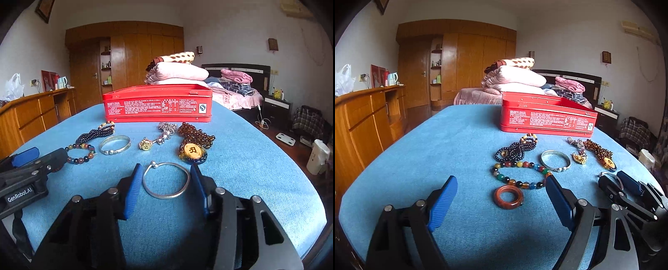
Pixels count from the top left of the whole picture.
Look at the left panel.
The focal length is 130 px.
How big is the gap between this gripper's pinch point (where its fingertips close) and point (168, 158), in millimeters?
22

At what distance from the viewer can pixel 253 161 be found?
0.428ft

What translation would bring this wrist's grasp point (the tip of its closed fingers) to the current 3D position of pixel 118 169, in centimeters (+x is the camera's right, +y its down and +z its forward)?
(-5.5, 0.1, 0.2)

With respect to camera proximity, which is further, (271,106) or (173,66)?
(271,106)

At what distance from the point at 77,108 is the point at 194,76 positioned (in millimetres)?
2214

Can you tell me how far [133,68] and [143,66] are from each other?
0.922 ft

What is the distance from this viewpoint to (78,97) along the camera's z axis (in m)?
3.097

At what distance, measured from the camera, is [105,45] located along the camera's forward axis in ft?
8.589

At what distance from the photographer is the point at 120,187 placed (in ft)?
0.267

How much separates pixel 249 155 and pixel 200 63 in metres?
3.689

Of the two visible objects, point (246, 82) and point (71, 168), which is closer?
point (71, 168)

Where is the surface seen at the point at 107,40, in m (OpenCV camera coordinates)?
(-1.658, -2.694, 2.544)

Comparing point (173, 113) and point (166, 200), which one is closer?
point (166, 200)

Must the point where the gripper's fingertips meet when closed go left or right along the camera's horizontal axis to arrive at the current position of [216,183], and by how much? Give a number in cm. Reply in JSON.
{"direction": "right", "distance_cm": 4.6}

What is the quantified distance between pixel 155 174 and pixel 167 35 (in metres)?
4.300

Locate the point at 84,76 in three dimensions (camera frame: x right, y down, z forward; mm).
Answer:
(-2470, -1793, 2942)

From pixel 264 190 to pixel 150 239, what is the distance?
108 mm

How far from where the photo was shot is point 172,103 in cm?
25.0

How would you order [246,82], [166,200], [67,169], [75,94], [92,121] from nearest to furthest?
[166,200]
[67,169]
[92,121]
[246,82]
[75,94]

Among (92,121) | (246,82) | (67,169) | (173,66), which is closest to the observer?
(67,169)

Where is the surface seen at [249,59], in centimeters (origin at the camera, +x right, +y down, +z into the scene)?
(166.7, -154.2, 182.2)

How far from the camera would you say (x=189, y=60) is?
1.272 meters

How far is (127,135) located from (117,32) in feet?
12.543

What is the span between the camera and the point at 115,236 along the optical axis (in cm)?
4.0

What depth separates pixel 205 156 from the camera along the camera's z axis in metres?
0.142

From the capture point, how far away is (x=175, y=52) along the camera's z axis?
3.415 metres

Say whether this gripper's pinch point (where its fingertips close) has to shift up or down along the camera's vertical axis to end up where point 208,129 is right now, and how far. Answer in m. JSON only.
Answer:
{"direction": "up", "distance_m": 0.049}
